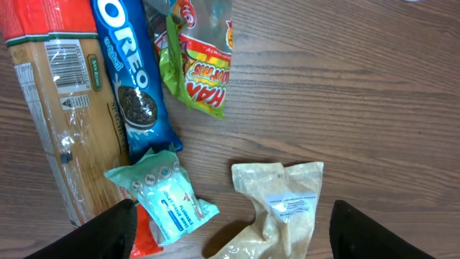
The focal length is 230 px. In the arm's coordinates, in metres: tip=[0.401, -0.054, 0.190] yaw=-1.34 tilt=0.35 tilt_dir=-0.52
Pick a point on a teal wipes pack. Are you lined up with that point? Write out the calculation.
Teal wipes pack: pixel (155, 179)
Where the gripper would land: (190, 125)
Gap right in the picture ≈ -0.041 m
Gap up in the picture ≈ -0.046 m
Picture right, in the arm's axes = (cos(yaw), sin(yaw)) = (cos(-1.34), sin(-1.34)) = (0.229, -0.973)
Picture up, in the arm's axes = (-sin(yaw), cos(yaw)) = (0.973, 0.229)
Move = gap right · picture right + gap up · picture up = -0.041 · (0.229, -0.973) + (-0.046) · (0.973, 0.229) = (-0.054, 0.029) m
Goal = tip + move = (0.401, -0.054) + (-0.054, 0.029) = (0.347, -0.025) m
Length of the move = √((-0.054)² + 0.029²) = 0.061 m
Lined up (within 0.02 m)? 0.061 ≥ 0.02, so no
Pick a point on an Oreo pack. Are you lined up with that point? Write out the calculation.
Oreo pack: pixel (131, 63)
Where the gripper would land: (190, 125)
Gap right in the picture ≈ -0.057 m
Gap up in the picture ≈ 0.069 m
Picture right, in the arm's axes = (cos(yaw), sin(yaw)) = (cos(-1.34), sin(-1.34)) = (0.229, -0.973)
Picture up, in the arm's axes = (-sin(yaw), cos(yaw)) = (0.973, 0.229)
Move = gap right · picture right + gap up · picture up = -0.057 · (0.229, -0.973) + 0.069 · (0.973, 0.229) = (0.054, 0.071) m
Goal = tip + move = (0.401, -0.054) + (0.054, 0.071) = (0.455, 0.017) m
Length of the move = √(0.054² + 0.071²) = 0.089 m
Lined up (within 0.02 m)? 0.089 ≥ 0.02, so no
